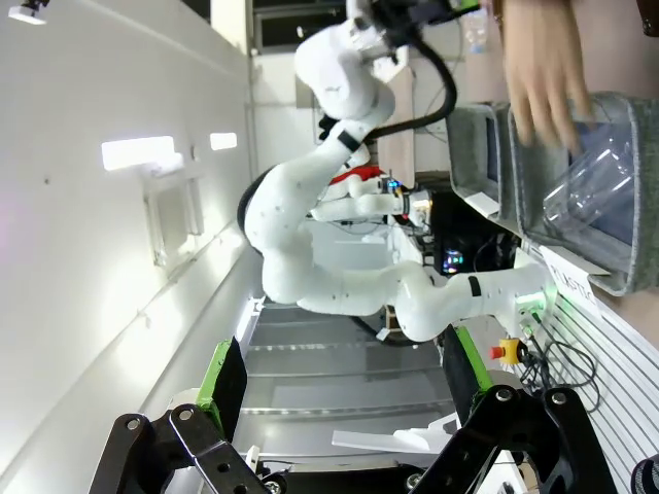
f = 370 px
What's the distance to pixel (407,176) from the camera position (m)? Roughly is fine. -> About 2.11 m.
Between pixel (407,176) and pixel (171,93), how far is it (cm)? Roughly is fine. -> Approximately 241 cm.
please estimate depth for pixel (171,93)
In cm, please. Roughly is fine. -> I'd estimate 309 cm.
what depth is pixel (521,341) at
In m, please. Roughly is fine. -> The camera is 0.94 m from pixel (521,341).
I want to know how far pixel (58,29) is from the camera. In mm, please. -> I'd say 1500 mm.
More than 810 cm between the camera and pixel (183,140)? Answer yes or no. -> no
